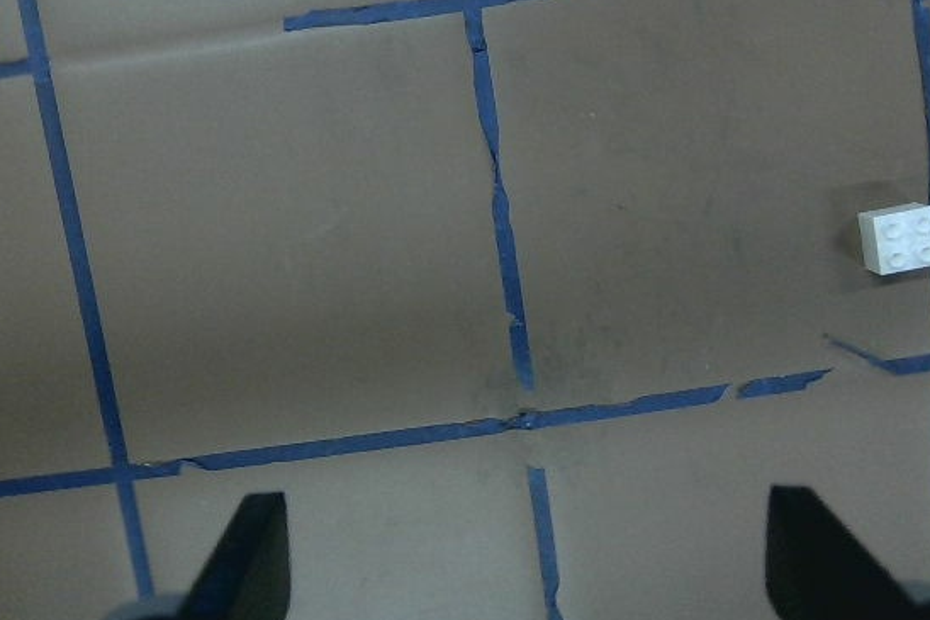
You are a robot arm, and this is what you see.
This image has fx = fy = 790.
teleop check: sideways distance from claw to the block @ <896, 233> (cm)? Right: 21.4 cm
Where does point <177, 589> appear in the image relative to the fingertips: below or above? Below
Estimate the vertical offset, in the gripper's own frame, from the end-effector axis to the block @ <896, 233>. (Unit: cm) Up: 2.4 cm
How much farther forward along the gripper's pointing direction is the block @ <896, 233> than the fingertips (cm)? 25.9 cm
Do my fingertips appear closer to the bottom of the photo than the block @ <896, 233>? Yes
